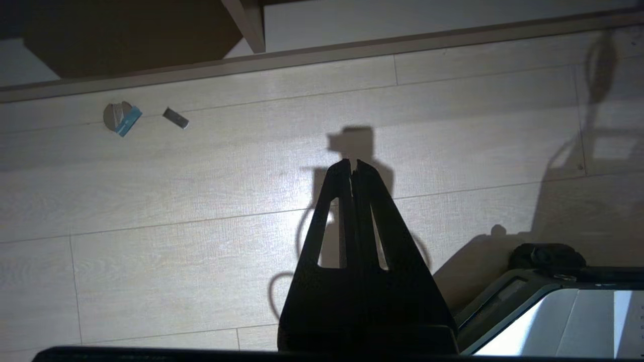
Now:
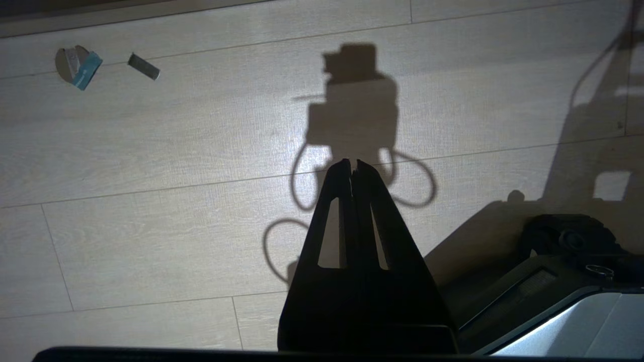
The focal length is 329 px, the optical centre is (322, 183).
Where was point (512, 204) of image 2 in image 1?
[495, 238]
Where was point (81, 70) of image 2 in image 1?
[123, 120]
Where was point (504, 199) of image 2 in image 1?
[488, 233]
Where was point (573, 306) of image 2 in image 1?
[540, 302]
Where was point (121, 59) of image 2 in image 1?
[157, 112]
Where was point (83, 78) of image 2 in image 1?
[124, 127]
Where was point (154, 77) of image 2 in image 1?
[183, 126]
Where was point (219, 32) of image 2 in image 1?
[240, 91]
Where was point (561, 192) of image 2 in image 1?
[539, 226]
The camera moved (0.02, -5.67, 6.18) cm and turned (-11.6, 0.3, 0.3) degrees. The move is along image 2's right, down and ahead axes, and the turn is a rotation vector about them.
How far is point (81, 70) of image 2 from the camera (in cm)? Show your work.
Same point in image 1: (123, 120)
Lens distortion: small
Corrected for the turn = (123, 120) rotated by (11.6, -0.3, -0.3) degrees = (108, 48)
Shift in x = 108 - 81 = 27 px
Pixels from centre = 108 - 322 = -214 px
Depth = (focal length * move right - pixels from centre * move ahead) / shift = (329 * 0.02 - (-214) * 6.18) / 27 = (6.58 - (-1322.52)) / 27 = 1329.1 / 27 = 49.2 cm
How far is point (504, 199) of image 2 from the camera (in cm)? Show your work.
Same point in image 1: (488, 233)
Lens distortion: small
Corrected for the turn = (488, 233) rotated by (11.6, -0.3, -0.3) degrees = (484, 165)
Shift in y = 165 - 199 = -34 px
Pixels from centre = 165 - 183 = -18 px
Depth = (focal length * move down - pixels from centre * move ahead) / shift = (329 * (-5.67) - (-18) * 6.18) / (-34) = (-1865.43 - (-111.24)) / (-34) = -1754.19 / (-34) = 51.6 cm
